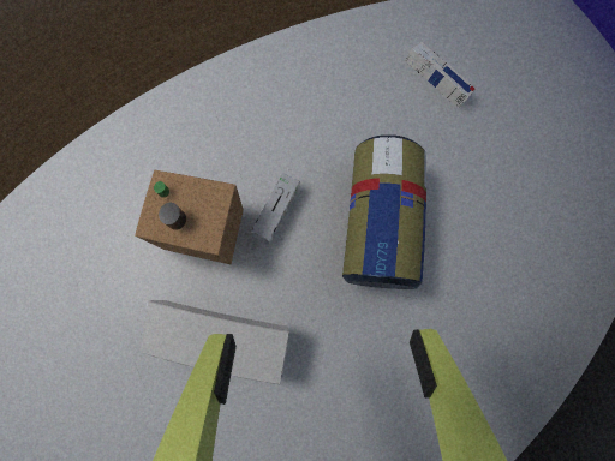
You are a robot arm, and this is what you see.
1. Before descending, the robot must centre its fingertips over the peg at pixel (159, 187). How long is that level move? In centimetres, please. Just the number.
13.2
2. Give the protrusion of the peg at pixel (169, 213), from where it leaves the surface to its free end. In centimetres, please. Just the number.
1.7
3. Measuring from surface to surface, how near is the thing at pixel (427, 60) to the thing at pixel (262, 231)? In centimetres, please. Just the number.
22.3
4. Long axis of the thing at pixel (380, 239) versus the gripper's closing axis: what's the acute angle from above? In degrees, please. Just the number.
82
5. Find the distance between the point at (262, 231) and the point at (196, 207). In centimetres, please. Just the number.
6.6
